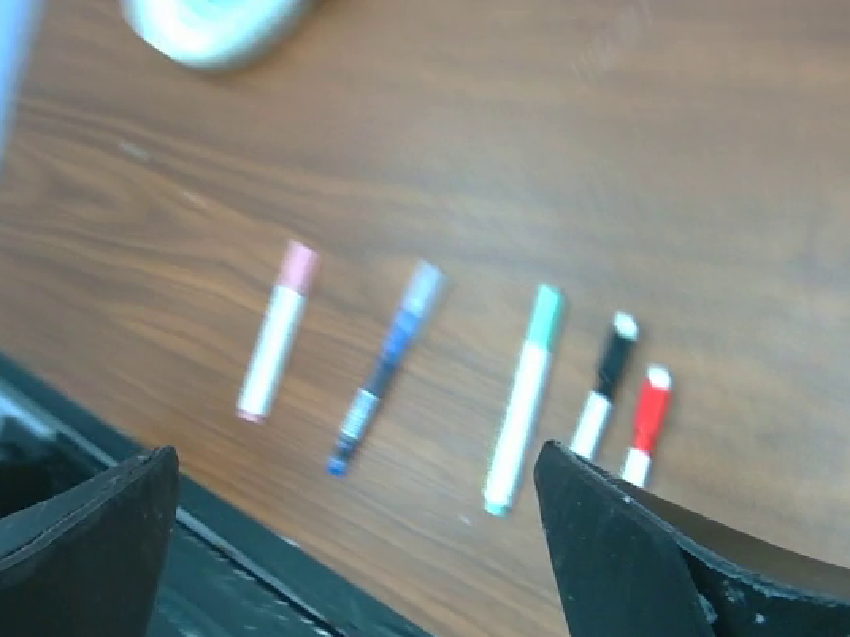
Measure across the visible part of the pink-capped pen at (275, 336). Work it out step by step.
True span ~ 12.3 cm
Endpoints: (249, 420), (305, 246)
Span in pixels = sqrt((305 - 249)**2 + (420 - 246)**2) = 183 px
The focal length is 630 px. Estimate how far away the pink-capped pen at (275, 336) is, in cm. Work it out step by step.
Depth = focal length * true span / span in pixels = 630 * 12.3 / 183 = 42.3 cm
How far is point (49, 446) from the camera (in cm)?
54.3
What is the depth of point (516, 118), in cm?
34.8
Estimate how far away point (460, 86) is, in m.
0.366
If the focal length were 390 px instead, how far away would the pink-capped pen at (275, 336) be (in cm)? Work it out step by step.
Depth = focal length * true span / span in pixels = 390 * 12.3 / 183 = 26.2 cm
